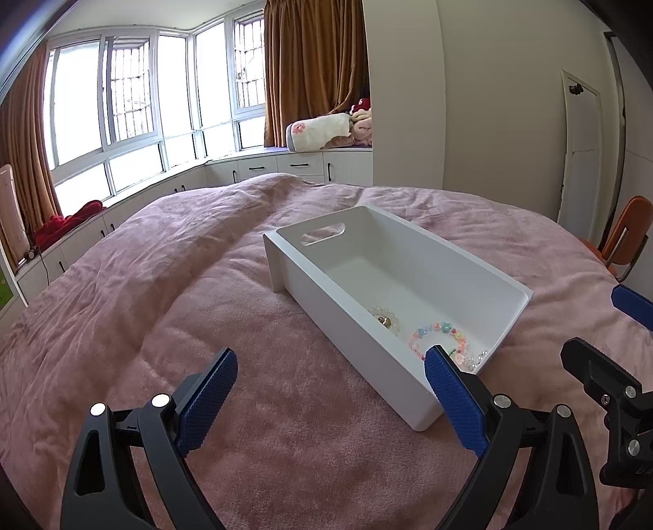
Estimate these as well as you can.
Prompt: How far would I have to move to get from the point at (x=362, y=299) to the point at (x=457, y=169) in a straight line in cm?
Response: around 117.2 centimeters

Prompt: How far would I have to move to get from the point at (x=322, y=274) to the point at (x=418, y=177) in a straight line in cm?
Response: around 119.9 centimeters

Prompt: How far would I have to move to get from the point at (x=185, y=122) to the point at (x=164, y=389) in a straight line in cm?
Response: around 301.6 centimeters

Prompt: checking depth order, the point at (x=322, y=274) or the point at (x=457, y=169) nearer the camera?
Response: the point at (x=322, y=274)

